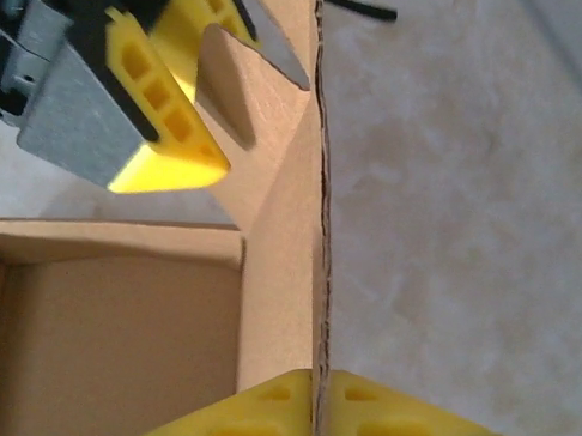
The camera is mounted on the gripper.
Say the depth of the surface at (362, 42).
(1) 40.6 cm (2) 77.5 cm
1
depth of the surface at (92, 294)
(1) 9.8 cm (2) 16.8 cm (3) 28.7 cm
3
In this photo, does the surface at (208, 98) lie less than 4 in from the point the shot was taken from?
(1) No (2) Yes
1
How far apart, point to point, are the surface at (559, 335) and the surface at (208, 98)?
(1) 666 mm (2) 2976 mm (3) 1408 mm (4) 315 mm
4
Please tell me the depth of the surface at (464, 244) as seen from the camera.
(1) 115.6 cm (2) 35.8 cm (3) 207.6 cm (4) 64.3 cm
2
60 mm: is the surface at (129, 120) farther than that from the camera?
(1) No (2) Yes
2
